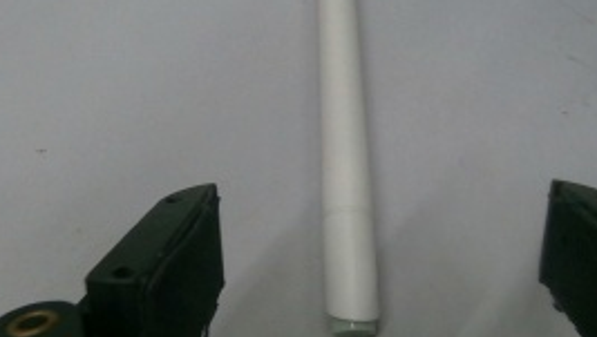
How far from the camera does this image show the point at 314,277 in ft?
0.402

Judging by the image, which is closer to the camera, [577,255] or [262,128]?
[577,255]

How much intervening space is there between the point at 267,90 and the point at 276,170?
29mm

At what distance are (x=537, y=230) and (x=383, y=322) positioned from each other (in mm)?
48

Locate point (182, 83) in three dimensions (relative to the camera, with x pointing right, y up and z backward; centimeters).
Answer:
(-3.6, 2.7, -15.6)

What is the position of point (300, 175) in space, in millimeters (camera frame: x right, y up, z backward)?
(1, -2, -137)

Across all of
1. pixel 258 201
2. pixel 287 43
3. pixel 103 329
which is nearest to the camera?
pixel 103 329

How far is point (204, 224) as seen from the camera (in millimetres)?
86

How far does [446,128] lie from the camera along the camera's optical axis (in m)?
0.140

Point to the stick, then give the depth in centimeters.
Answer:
(347,141), 13.3 centimeters

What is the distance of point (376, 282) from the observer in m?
0.115

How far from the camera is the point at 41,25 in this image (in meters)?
0.173

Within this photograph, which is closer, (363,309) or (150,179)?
(363,309)

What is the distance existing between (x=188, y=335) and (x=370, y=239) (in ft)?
0.177

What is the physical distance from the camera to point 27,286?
0.128m

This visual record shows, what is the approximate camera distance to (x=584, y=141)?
134mm

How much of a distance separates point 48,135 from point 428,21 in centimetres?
12.5

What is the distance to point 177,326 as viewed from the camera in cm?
7.5
